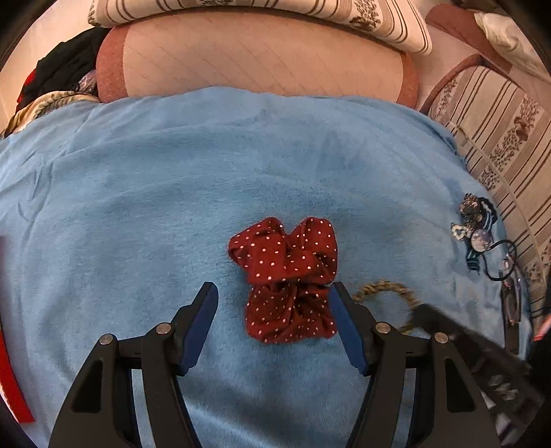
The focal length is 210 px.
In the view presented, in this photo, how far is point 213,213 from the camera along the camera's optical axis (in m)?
0.171

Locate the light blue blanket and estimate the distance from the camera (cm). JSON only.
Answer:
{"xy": [155, 179], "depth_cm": 17.8}

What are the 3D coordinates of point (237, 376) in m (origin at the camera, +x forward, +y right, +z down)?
(0.117, -0.025, 0.098)

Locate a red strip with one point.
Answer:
(13, 379)

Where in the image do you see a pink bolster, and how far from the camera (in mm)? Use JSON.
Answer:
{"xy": [261, 58], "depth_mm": 297}

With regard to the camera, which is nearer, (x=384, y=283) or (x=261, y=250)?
(x=261, y=250)

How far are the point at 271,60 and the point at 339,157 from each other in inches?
9.91

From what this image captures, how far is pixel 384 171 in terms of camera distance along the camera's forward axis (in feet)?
0.812

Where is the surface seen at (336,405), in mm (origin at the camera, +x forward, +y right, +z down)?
(112, 46, 129)

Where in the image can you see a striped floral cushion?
(499, 137)

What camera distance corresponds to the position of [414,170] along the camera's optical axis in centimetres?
26.7

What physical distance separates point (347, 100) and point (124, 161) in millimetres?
422

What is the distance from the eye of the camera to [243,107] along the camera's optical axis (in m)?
0.270

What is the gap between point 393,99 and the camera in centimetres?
38.9

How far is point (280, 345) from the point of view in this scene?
0.436 ft

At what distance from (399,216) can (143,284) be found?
260mm

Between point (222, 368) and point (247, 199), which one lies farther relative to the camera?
point (247, 199)

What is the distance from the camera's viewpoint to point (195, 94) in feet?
0.959

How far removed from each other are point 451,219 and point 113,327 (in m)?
0.415

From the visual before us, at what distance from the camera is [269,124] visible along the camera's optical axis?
0.253m

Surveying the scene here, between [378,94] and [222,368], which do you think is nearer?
[222,368]
